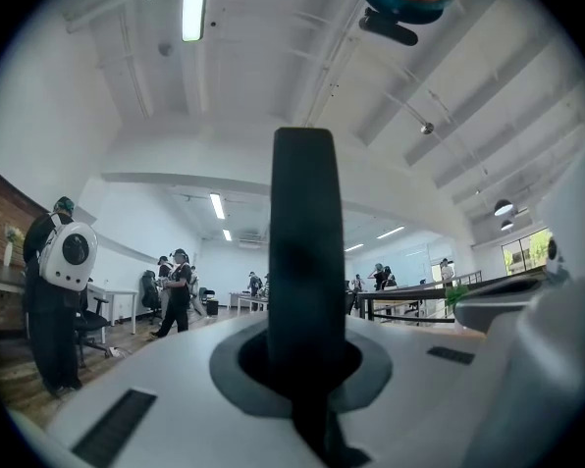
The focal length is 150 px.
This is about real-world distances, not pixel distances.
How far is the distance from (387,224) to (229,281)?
5.931m

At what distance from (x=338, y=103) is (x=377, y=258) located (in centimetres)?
514.2

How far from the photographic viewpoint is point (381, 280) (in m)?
2.980

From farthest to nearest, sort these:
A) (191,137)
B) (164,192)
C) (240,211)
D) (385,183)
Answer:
(240,211)
(164,192)
(385,183)
(191,137)

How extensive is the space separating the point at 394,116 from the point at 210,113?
2810 mm

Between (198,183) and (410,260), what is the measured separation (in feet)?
20.391

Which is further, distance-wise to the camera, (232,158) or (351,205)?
(351,205)

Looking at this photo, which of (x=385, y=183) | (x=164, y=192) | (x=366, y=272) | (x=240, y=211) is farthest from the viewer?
(x=366, y=272)

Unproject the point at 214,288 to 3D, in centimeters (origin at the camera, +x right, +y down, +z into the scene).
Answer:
(-274.2, 194.2, 467.6)

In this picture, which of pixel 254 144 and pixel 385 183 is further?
pixel 385 183

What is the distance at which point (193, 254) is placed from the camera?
4.564 meters

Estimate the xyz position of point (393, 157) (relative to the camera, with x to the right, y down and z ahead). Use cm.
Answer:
(221.7, -168.8, 267.5)

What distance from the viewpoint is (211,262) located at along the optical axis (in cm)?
483.6

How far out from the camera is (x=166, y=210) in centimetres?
288.3

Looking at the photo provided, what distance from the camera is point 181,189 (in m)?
2.856

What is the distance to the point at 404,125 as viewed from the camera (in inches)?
75.57

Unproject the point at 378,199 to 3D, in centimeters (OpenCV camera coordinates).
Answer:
(132.9, -53.2, 207.2)

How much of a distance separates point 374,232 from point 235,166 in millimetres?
5195

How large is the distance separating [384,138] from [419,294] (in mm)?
2783

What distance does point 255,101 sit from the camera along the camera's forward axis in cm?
169.3

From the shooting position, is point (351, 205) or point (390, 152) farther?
point (390, 152)

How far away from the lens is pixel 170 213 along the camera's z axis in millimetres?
3060

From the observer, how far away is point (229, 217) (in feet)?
14.539
